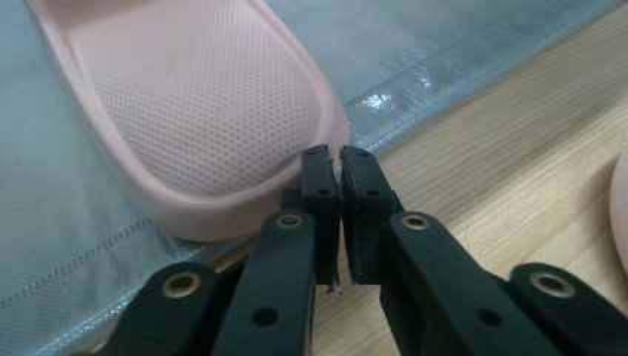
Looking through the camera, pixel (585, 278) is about 5 in away.
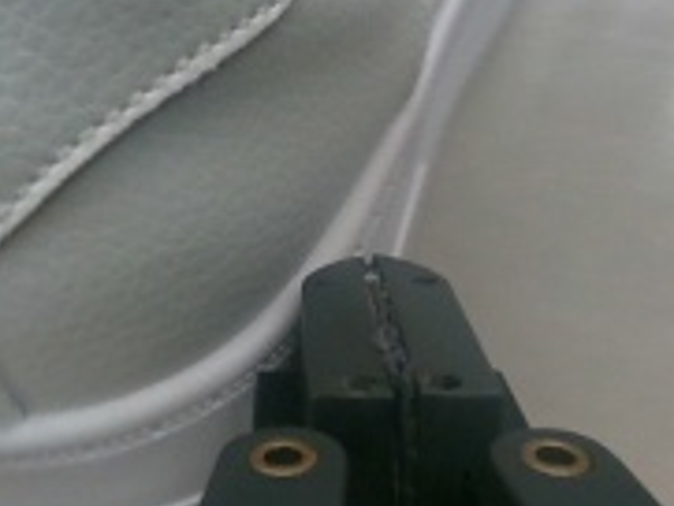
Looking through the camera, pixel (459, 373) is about 3 in away.
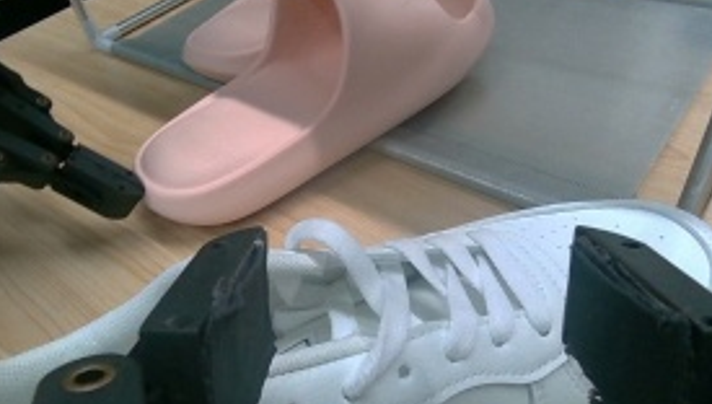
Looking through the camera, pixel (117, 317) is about 7 in away.
